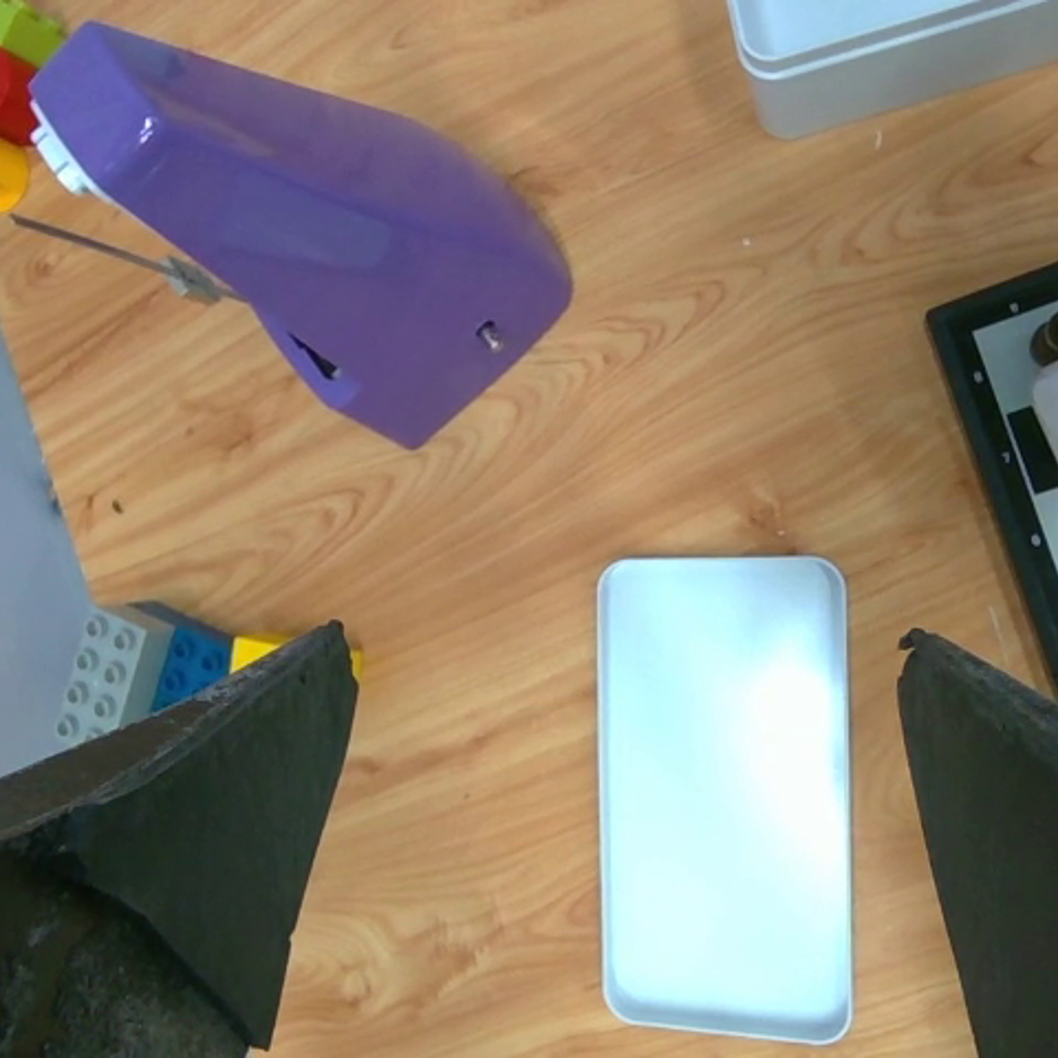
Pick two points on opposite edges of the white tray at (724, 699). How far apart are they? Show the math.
Real size ≈ 10.2 cm
Edge pixels: (600, 803), (849, 799)
Size in pixels = √((849 - 600)² + (803 - 799)²) = 249 px
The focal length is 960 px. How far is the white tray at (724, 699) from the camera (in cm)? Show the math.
Depth = focal length · real size / size in pixels = 960 · 10.2 / 249 = 39.3 cm
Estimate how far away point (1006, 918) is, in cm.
10.8
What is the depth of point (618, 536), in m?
0.40
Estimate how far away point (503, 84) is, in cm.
41.9
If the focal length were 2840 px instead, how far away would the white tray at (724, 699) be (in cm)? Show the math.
Depth = focal length · real size / size in pixels = 2840 · 10.2 / 249 = 116.3 cm
